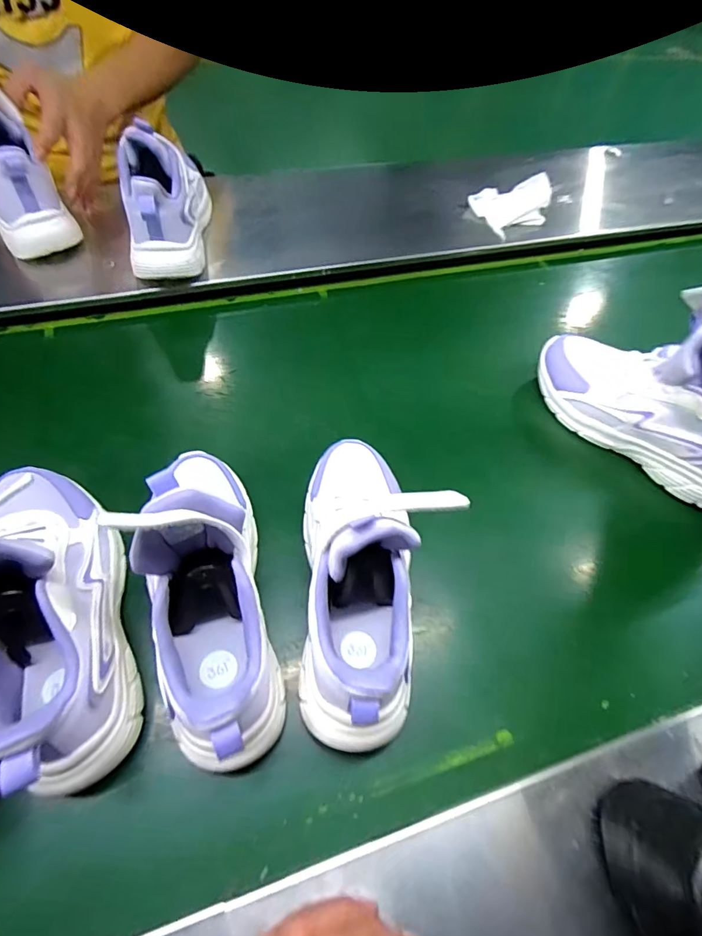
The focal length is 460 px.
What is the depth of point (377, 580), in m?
0.302
